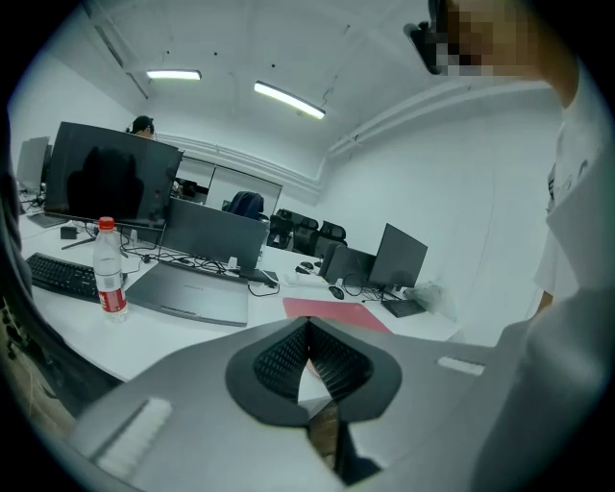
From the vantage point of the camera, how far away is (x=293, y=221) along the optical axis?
2.88m

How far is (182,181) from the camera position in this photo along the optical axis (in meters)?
2.65

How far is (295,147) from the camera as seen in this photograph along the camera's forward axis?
3.05 m

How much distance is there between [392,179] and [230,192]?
11.419 feet

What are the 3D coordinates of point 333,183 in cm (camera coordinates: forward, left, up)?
(321.9, -66.2, 147.1)

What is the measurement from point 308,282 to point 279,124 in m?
3.71

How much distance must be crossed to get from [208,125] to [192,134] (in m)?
0.40

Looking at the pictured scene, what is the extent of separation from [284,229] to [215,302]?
8.352ft

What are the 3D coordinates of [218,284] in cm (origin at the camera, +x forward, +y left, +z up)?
(45.3, 30.3, -13.7)

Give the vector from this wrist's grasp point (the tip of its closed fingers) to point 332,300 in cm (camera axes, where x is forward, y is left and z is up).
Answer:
(57.9, -12.7, -21.8)

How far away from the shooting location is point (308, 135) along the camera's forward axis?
9.995 ft

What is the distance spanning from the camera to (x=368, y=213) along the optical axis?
203.9 centimetres

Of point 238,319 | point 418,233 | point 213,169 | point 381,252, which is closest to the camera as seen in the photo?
point 238,319

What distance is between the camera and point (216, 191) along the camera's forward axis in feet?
10.44

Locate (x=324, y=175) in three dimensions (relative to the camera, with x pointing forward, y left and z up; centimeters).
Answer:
(345.0, -47.1, 178.2)

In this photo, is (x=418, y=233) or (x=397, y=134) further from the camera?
(x=397, y=134)

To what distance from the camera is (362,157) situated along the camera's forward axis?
2.45 meters

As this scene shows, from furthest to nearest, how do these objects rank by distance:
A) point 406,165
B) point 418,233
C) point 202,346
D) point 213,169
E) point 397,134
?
point 213,169 > point 397,134 > point 406,165 > point 418,233 > point 202,346

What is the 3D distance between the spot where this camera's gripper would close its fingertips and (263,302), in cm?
44.5

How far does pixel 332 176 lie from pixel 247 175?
2125mm

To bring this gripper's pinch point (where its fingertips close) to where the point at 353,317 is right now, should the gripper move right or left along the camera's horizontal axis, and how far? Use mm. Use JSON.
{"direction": "right", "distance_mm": 197}

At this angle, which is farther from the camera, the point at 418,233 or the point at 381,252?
the point at 418,233

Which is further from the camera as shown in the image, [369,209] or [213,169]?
[213,169]

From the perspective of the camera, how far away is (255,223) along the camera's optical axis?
64.2cm

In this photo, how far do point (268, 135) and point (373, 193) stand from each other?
8.743ft

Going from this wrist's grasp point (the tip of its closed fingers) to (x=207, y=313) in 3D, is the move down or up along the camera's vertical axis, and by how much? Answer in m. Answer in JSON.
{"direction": "down", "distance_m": 0.125}

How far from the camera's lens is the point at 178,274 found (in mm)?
400
